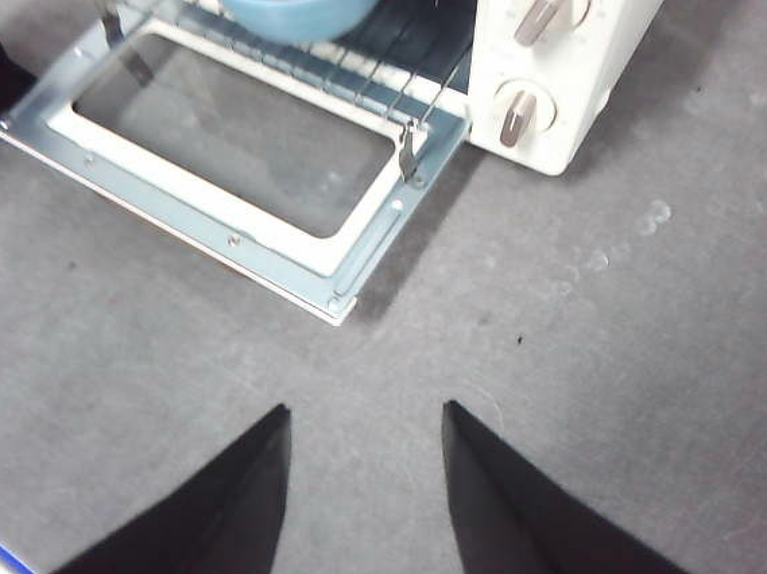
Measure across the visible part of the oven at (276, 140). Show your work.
Actual size ≈ 38.0 cm
Edge pixels: (6, 140), (583, 140)
Size in pixels = 583 - 6 = 577 px
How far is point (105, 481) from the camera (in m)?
0.35
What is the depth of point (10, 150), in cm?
46.9
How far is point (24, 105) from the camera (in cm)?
43.4
